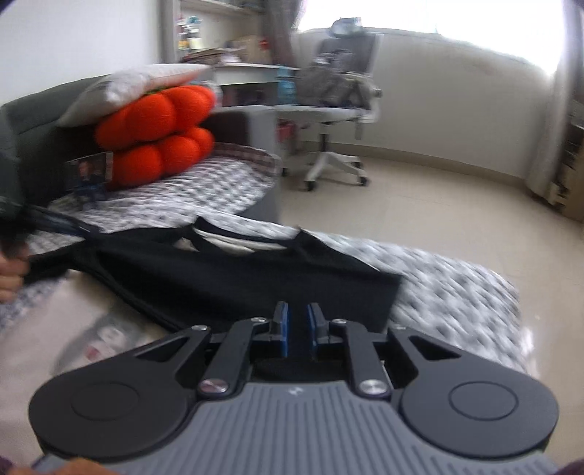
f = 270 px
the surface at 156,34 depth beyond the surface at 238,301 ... 0.8 metres.
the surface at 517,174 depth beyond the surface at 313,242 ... 1.3 metres.
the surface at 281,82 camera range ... 1.6 metres.
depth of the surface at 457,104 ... 1.6 metres.
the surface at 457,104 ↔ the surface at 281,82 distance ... 1.3 metres.
